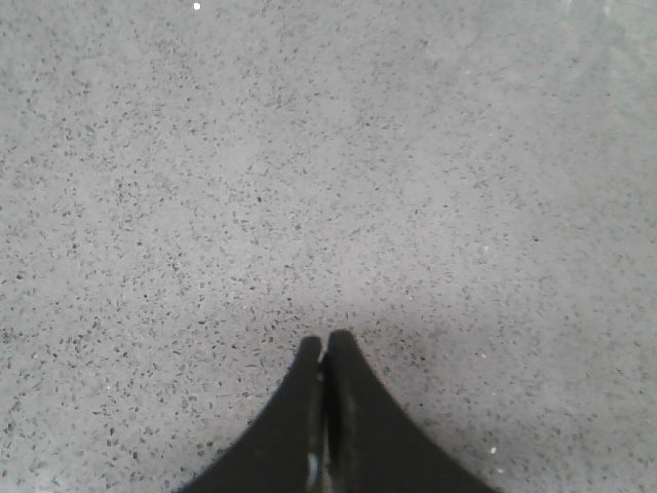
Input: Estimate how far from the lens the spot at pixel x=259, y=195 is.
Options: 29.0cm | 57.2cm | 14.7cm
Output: 29.0cm
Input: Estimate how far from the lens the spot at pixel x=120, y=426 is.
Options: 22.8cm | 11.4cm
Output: 22.8cm
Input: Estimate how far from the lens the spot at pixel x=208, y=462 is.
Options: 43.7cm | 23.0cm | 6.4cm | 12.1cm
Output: 23.0cm
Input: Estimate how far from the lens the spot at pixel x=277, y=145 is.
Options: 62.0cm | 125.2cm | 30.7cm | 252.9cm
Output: 30.7cm
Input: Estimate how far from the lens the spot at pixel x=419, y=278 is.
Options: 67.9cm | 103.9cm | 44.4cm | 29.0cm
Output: 29.0cm
